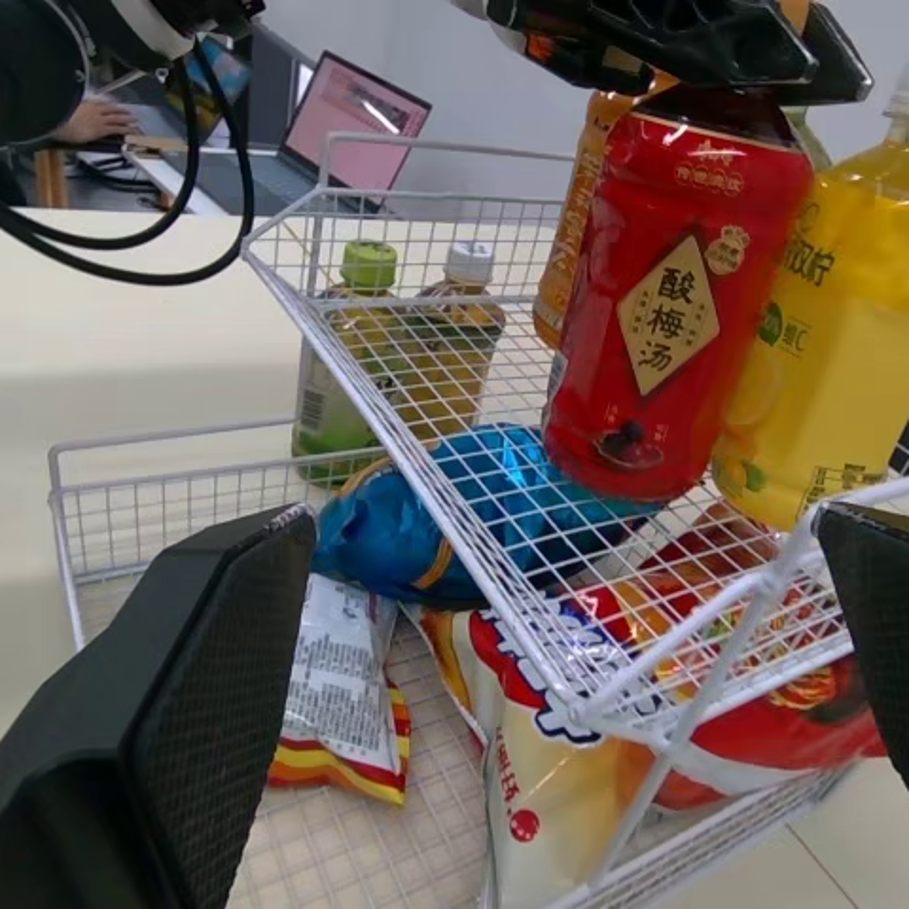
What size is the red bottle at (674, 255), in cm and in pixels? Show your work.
True size ≈ 12.2 cm
Edge pixels: (590, 487), (735, 90)
Size in pixels = √((735 − 590)² + (487 − 90)²) = 423 px
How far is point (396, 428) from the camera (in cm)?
24.2
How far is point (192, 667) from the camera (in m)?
0.064
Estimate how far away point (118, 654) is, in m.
0.063
